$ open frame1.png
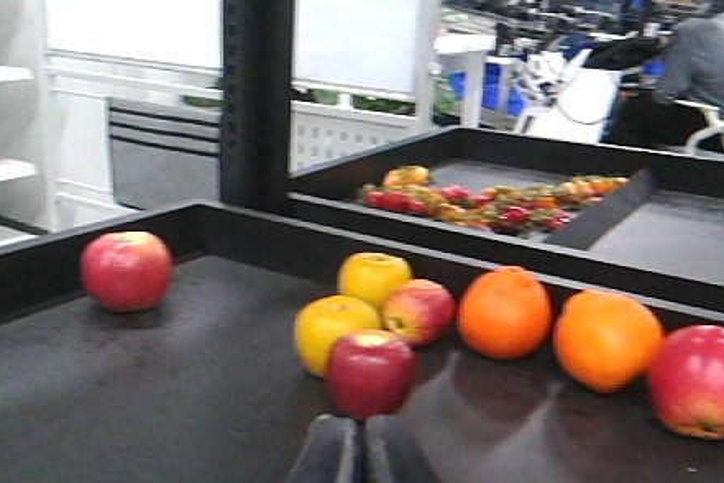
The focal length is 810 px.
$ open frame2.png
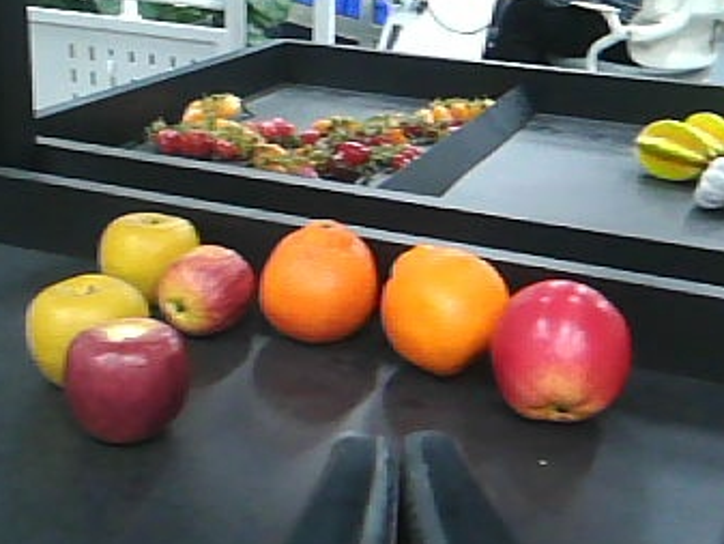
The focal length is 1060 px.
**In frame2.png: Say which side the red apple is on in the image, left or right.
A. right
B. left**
A. right

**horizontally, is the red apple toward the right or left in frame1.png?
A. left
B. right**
B. right

